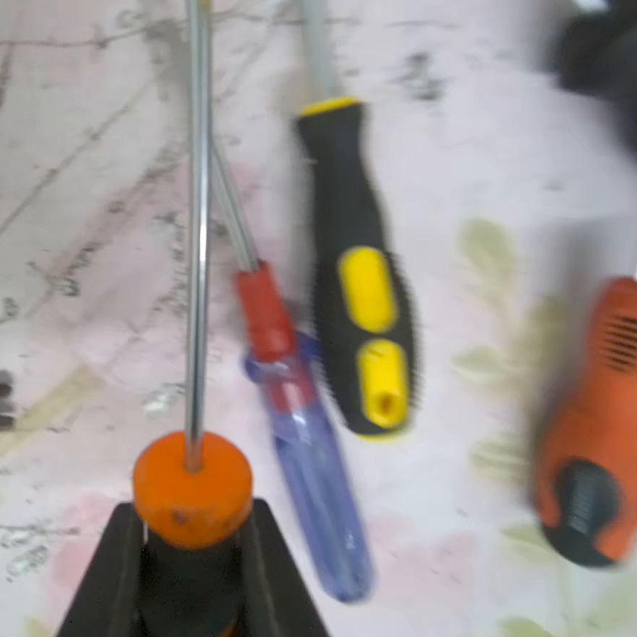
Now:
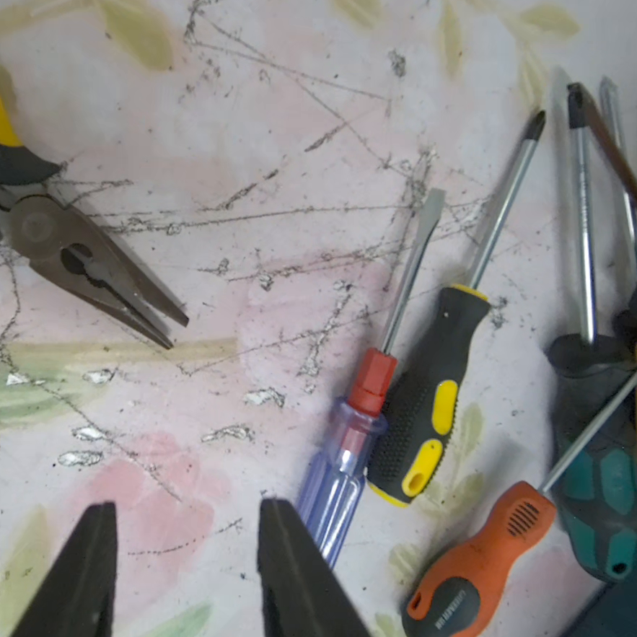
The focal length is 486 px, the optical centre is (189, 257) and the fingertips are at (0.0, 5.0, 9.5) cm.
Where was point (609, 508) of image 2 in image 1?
out of view
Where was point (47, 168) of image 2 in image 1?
out of view
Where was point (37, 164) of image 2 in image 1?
out of view
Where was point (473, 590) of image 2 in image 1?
[600, 469]
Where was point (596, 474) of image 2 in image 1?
out of view
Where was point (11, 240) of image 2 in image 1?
out of view
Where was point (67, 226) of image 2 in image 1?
out of view
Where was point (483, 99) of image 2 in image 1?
out of view
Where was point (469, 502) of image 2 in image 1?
[556, 340]
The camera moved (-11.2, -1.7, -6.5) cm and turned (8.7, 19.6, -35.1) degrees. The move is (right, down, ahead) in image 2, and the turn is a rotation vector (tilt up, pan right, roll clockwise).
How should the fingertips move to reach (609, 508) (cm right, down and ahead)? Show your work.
In image 1: out of view, so can't triangulate
Depth by eye ≈ 21.0 cm
Right of the camera ≈ 18.2 cm
Down from the camera ≈ 10.2 cm
From the fingertips = (right, down, depth) − fingertips = (18.2, 10.2, 21.0) − (0.0, 5.0, 9.5) = (18.2, 5.2, 11.5) cm
Between the fingers? no
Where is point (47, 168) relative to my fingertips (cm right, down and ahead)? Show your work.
In image 1: out of view, so can't triangulate
Depth by eye ≈ 15.2 cm
Right of the camera ≈ -4.5 cm
Down from the camera ≈ -2.6 cm
From the fingertips = (right, down, depth) − fingertips = (-4.5, -2.6, 15.2) − (0.0, 5.0, 9.5) = (-4.5, -7.6, 5.7) cm
Between the fingers? no
